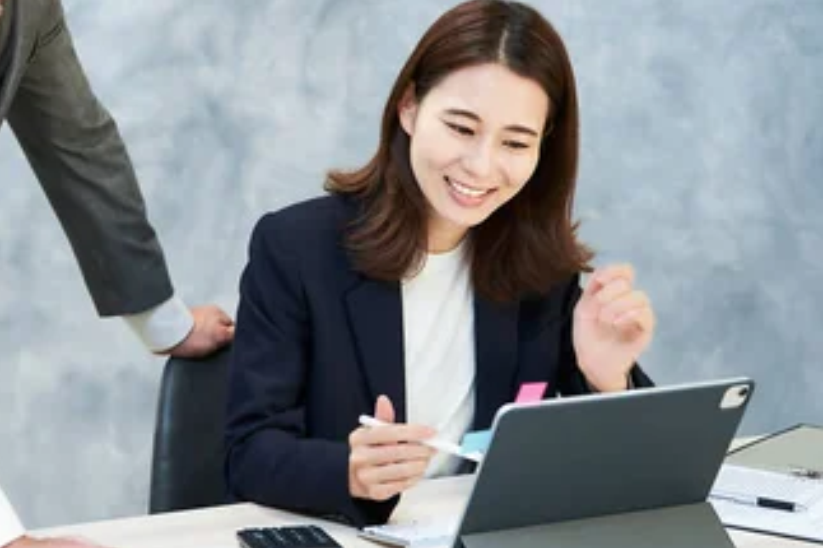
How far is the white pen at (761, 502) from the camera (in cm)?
184.9
